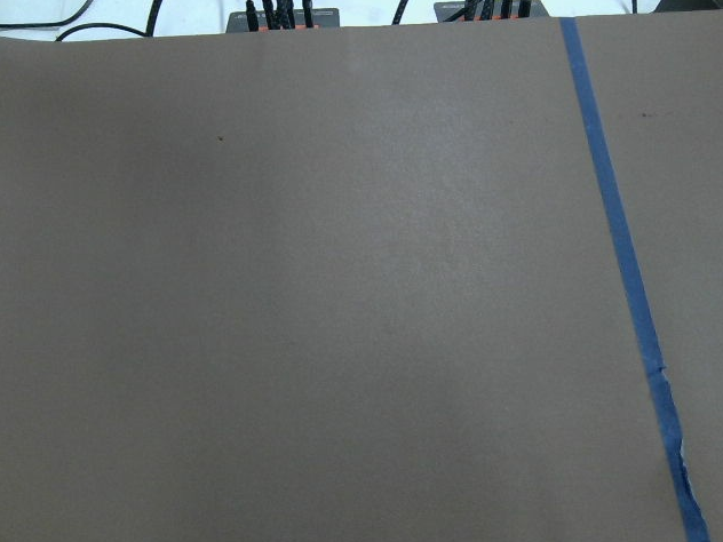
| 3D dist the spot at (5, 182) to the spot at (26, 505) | 6.7 inches |
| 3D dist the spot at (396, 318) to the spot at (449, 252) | 1.8 inches |
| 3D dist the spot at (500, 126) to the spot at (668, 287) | 5.0 inches |
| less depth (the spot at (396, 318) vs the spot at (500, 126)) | the spot at (396, 318) |
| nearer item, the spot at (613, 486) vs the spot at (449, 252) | the spot at (613, 486) |
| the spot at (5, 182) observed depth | 11.5 inches |
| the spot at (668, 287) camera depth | 10.7 inches |
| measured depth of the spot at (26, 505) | 9.2 inches |
